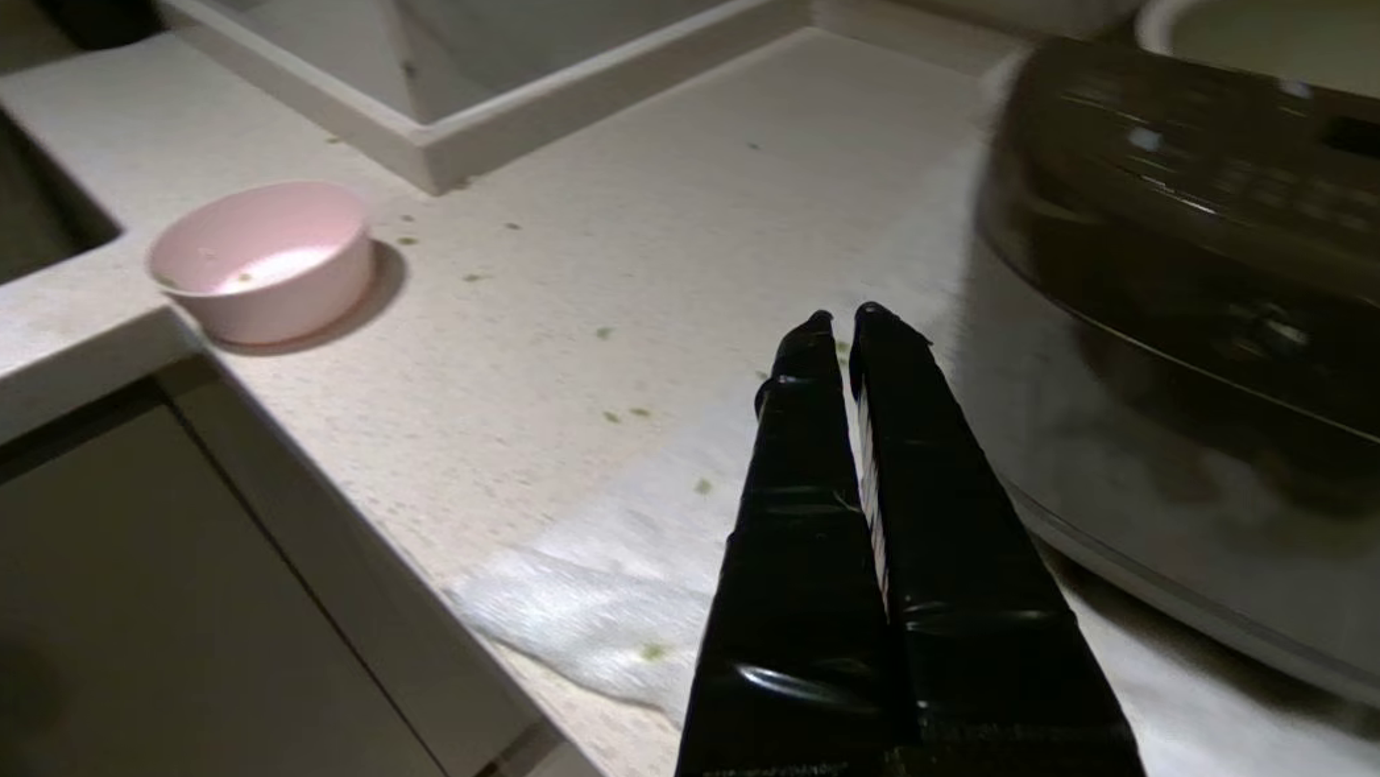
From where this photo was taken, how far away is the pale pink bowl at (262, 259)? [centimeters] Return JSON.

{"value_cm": 54.8}

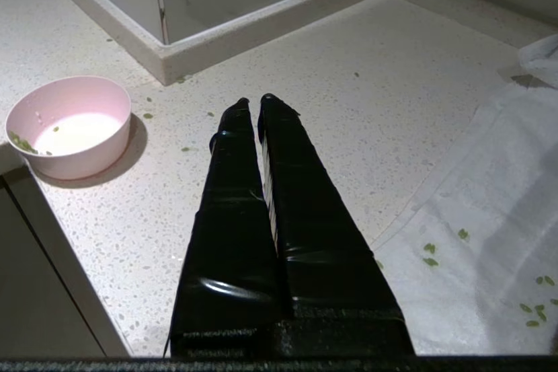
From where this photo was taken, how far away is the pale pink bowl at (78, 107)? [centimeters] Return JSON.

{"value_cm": 48.0}

